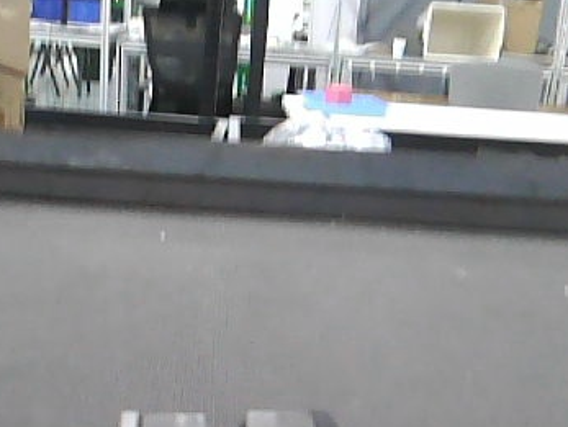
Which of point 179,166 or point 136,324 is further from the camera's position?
point 179,166

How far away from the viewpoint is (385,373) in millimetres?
555

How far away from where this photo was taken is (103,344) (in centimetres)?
55.4

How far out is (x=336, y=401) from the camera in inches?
20.02

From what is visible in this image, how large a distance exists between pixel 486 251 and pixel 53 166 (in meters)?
0.49

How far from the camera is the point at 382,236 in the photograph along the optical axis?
890 mm

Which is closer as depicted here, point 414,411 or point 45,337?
point 414,411

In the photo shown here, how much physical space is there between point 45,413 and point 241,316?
0.676 ft

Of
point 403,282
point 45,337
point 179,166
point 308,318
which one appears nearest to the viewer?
point 45,337

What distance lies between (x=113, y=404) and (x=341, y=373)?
6.20 inches

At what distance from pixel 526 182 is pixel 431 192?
112 mm

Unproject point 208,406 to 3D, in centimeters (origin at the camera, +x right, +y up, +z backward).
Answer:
(-4.6, -11.8, -48.6)

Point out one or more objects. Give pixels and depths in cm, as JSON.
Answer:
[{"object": "belt", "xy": [28, 313], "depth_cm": 59.4}]

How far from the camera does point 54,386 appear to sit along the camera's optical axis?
48.8cm

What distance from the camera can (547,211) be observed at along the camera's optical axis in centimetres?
99.9

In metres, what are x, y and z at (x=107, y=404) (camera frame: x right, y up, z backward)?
(-0.105, -0.114, -0.472)

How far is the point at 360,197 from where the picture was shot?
969 millimetres

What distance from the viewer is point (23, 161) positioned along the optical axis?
92.8cm
